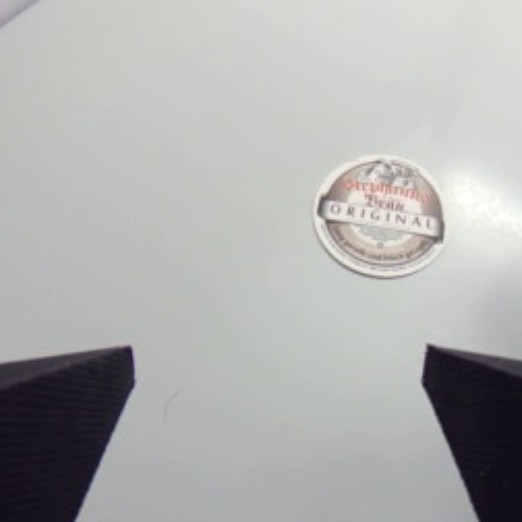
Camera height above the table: 299 mm
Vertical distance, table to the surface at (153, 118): 0 mm
